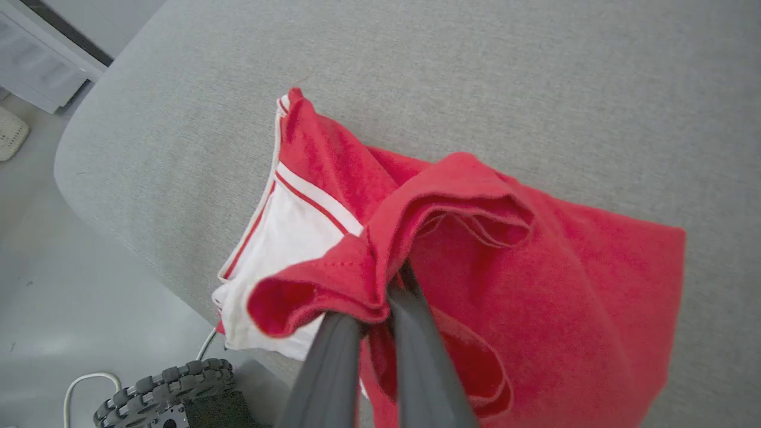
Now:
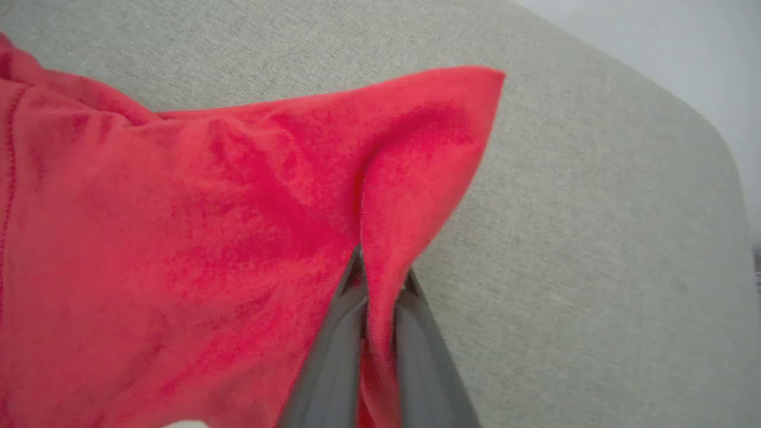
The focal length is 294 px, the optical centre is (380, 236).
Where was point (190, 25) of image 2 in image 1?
[446, 44]
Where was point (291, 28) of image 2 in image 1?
[534, 20]
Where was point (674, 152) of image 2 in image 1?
out of view
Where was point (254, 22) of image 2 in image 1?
[498, 25]
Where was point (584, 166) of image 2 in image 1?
out of view
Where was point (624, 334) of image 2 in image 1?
out of view
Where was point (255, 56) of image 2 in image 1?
[511, 53]
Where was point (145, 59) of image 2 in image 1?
[421, 79]
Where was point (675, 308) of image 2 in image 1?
out of view
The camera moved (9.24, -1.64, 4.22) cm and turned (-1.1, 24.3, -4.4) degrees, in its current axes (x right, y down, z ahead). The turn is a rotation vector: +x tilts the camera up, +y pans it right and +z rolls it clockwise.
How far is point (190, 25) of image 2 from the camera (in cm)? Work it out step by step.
In image 1: (446, 44)
Lens distortion: small
With the camera's turn undone = (446, 44) rotated by (1.1, -24.3, 4.4) degrees = (334, 39)
Parallax in x = 334 − 190 = 144 px
Pixels from centre = 334 − 380 = -46 px
Depth = (focal length × move right − pixels from centre × move ahead) / parallax = (294 × 9.24 − (-46) × 4.22) / 144 = (2716.56 − (-194.12)) / 144 = 2910.68 / 144 = 20.2 cm
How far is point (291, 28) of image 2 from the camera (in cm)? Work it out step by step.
In image 1: (534, 20)
Lens distortion: small
With the camera's turn undone = (534, 20) rotated by (1.1, -24.3, 4.4) degrees = (412, 45)
Parallax in x = 412 − 291 = 121 px
Pixels from centre = 412 − 380 = 32 px
Depth = (focal length × move right − pixels from centre × move ahead) / parallax = (294 × 9.24 − 32 × 4.22) / 121 = (2716.56 − 135.04) / 121 = 2581.52 / 121 = 21.3 cm
